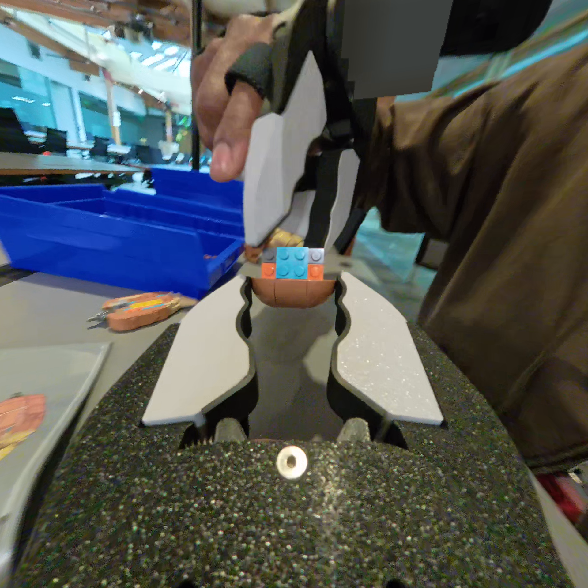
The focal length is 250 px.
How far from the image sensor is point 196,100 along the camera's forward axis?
14.5cm

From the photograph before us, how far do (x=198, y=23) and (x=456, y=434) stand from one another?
1.771 m

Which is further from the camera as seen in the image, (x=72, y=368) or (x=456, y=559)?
(x=72, y=368)

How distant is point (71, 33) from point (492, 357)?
8123mm

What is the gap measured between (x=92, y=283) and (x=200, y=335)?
1.197ft

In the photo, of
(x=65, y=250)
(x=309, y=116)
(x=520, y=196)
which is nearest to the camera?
(x=309, y=116)

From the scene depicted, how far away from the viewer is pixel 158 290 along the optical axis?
34.7cm

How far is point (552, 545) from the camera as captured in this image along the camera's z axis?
43mm

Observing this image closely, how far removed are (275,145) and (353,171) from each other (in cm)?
7.9

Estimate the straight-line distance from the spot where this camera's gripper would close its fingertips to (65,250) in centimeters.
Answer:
35.1

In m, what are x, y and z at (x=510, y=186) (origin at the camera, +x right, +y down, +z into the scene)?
(0.213, -0.105, 0.243)

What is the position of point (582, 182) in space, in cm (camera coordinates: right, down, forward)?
(22.9, -8.9, 19.6)

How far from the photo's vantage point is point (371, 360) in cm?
7.7

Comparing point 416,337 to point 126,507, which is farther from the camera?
point 416,337

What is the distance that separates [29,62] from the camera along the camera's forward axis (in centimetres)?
473.2

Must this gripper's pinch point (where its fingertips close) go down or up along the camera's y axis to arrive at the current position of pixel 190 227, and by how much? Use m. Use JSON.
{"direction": "up", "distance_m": 0.126}

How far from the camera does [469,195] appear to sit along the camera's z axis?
298 mm

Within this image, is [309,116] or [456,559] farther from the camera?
[309,116]

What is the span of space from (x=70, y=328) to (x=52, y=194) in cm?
27.4

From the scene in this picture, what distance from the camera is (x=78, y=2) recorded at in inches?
169.10

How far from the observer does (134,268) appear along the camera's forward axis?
33.0 centimetres

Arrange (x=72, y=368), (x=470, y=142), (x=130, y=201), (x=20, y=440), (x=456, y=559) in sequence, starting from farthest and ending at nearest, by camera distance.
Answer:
1. (x=130, y=201)
2. (x=470, y=142)
3. (x=72, y=368)
4. (x=20, y=440)
5. (x=456, y=559)

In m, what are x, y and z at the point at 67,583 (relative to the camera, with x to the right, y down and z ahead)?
(-0.034, 0.043, 0.036)

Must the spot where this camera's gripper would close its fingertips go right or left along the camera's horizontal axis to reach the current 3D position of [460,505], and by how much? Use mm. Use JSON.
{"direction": "right", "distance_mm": 31}

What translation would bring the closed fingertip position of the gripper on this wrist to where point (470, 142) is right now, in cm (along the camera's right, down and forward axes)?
(19.8, -15.9, 13.0)

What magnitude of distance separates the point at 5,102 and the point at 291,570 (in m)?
7.864

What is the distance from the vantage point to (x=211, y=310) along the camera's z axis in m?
0.098
